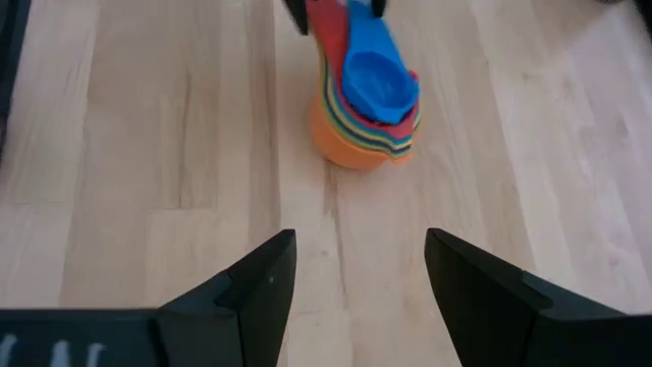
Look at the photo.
Point [19, 29] is how far from the camera?
=> 0.242 m
depth of point [234, 270]
=> 0.074 m
Need depth of point [354, 313] from the camera.
=> 0.246 m
how far behind point [8, 88], depth-wise, is point [279, 42]?
=> 0.069 m
Depth estimate for point [226, 243], please.
=> 0.237 m
What's the camera's distance to point [361, 61]?
=> 0.226 m
